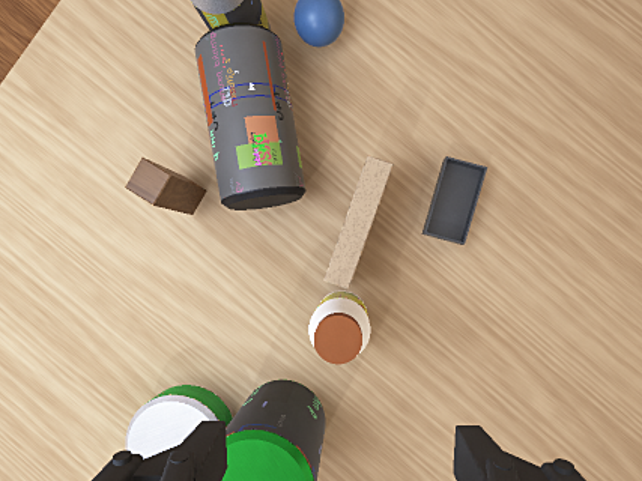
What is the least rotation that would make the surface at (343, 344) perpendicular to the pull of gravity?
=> 0°
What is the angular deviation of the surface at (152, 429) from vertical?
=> 90°
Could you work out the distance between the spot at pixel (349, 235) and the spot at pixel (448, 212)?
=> 10 cm
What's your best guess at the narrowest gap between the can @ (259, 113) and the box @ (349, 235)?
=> 4 cm
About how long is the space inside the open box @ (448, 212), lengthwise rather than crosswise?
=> 6 cm
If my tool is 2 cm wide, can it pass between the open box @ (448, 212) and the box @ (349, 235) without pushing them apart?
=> Yes
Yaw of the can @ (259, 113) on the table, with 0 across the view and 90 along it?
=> 81°
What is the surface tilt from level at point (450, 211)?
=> 0°
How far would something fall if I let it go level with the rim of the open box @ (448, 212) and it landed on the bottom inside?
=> 1 cm
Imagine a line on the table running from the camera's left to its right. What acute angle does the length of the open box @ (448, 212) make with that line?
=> 75°
